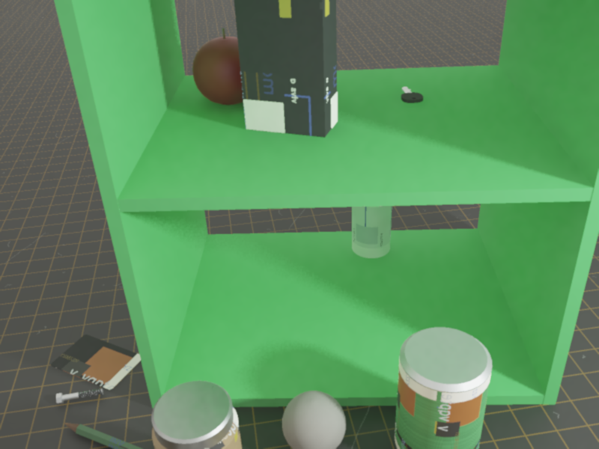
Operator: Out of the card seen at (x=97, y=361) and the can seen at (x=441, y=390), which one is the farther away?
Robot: card
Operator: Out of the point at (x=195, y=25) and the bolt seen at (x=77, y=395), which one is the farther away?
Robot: point at (x=195, y=25)
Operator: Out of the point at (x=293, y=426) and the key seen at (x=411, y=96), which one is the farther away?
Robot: key seen at (x=411, y=96)
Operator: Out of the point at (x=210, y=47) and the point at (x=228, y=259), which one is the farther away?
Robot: point at (x=228, y=259)
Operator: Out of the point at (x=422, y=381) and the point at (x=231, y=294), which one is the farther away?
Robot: point at (x=231, y=294)
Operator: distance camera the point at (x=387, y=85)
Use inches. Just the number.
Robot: 27.0
